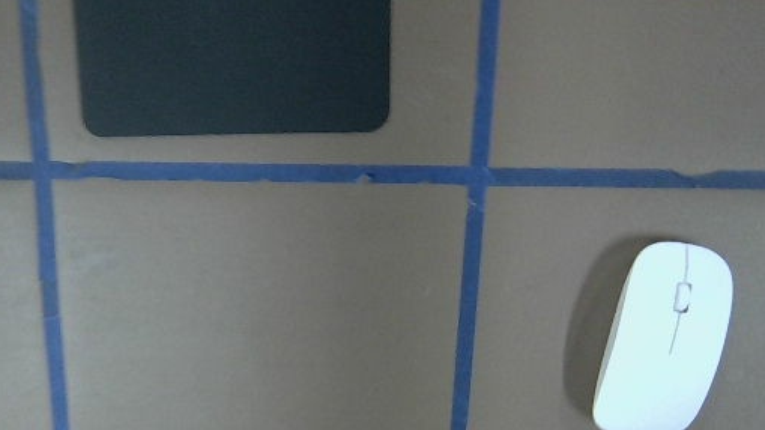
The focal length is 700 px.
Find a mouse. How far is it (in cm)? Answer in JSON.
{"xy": [669, 331], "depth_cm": 37.0}
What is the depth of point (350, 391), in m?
0.409
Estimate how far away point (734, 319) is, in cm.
38.9
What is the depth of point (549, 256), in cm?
38.4
